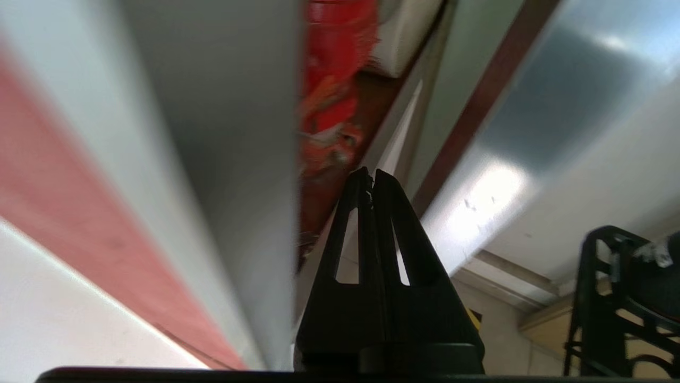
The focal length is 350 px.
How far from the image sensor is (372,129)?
0.46m

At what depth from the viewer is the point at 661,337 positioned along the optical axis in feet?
1.35

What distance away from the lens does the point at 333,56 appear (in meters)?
0.26

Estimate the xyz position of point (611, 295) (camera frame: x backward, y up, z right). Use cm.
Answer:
(-43.3, -12.7, 34.3)

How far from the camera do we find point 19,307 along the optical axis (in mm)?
239

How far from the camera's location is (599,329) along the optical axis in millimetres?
411

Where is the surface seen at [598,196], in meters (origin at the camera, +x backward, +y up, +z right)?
(-0.843, -0.003, 0.637)

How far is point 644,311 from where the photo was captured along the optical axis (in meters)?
0.41

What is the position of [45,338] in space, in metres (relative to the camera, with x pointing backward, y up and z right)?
(-0.264, -0.110, -0.224)

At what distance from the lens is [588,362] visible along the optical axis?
0.39 metres

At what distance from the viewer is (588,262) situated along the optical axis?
18.30 inches

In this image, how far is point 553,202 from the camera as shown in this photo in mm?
918
